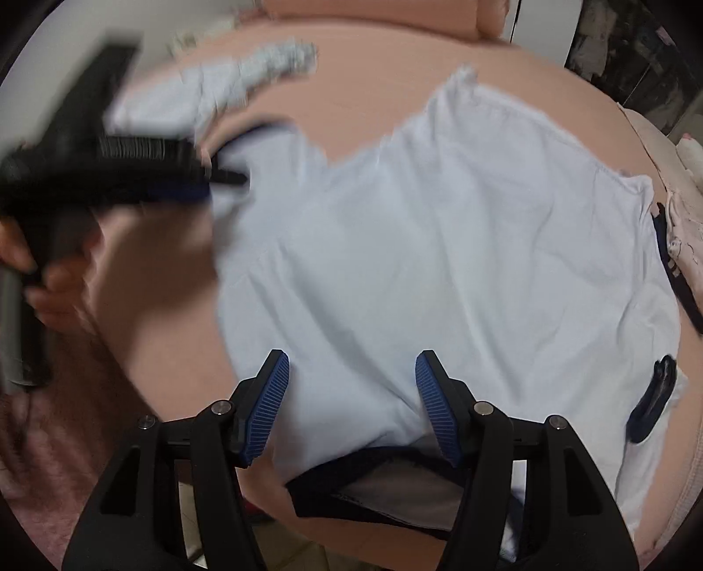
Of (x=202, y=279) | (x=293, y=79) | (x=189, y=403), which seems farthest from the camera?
(x=293, y=79)

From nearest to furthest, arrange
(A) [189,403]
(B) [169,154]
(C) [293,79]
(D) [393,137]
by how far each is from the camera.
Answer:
(B) [169,154] < (A) [189,403] < (D) [393,137] < (C) [293,79]

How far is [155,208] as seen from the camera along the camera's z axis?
0.175 metres

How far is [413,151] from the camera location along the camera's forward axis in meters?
0.186

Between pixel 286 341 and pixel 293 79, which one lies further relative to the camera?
pixel 293 79

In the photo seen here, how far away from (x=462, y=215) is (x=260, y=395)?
0.138 m

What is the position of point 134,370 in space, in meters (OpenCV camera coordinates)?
(-0.131, 0.051, 0.119)

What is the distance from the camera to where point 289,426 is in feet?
0.360

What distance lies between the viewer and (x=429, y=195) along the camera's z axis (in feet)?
0.488

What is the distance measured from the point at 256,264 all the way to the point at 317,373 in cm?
6.9

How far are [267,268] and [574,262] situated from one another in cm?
19.7

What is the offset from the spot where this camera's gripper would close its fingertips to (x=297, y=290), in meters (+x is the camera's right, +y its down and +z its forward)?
(-0.027, -0.034, 0.005)

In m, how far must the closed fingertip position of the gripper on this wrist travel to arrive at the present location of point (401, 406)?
0.034

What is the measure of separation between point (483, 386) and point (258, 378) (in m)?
0.095

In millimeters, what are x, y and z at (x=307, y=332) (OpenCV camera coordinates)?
(-20, 22, 127)

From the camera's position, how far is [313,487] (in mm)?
97

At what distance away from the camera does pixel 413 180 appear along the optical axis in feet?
0.503

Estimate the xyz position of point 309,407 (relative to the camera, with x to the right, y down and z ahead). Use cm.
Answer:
(-1.8, 5.5, 11.3)

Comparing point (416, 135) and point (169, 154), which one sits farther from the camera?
point (416, 135)

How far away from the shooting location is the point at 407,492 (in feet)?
0.309

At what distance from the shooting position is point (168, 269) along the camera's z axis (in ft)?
0.488

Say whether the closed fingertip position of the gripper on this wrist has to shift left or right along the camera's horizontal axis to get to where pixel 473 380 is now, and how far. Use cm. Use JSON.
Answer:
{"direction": "right", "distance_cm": 5.5}

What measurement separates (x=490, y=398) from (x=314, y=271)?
0.345 feet

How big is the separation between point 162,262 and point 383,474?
0.182 meters

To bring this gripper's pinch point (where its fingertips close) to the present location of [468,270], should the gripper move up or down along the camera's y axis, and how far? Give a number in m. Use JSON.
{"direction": "up", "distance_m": 0.044}

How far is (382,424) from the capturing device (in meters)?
0.106

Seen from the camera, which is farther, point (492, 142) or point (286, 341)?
point (492, 142)
